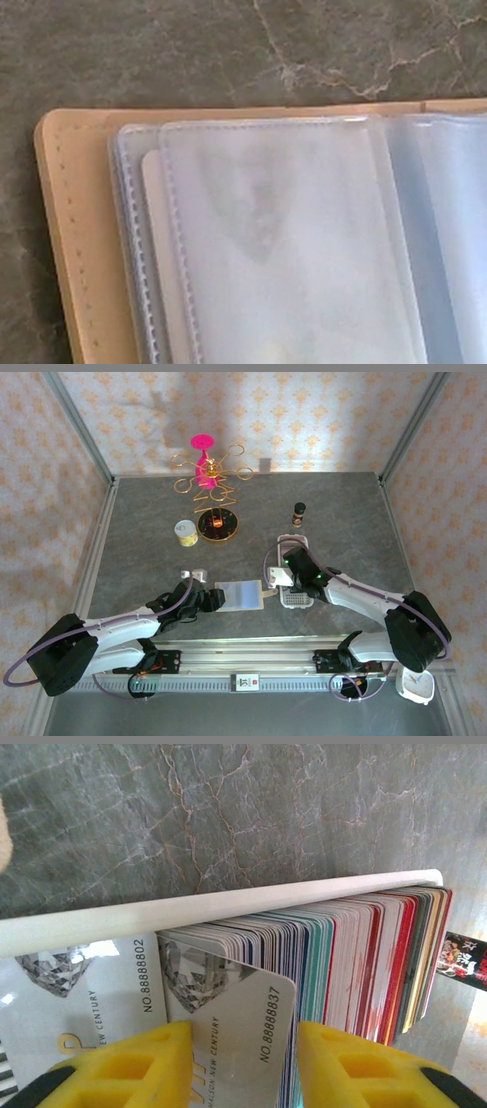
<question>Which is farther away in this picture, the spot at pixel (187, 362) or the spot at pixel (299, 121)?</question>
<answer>the spot at pixel (299, 121)</answer>
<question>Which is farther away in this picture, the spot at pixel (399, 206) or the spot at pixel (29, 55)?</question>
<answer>the spot at pixel (399, 206)</answer>
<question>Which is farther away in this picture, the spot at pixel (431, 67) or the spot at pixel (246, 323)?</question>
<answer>the spot at pixel (431, 67)</answer>
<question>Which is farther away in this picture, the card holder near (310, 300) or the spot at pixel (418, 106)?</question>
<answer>the spot at pixel (418, 106)</answer>
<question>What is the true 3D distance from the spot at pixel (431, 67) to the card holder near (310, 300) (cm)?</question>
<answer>8 cm</answer>
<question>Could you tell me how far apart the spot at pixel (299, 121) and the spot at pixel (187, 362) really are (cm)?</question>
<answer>5 cm</answer>
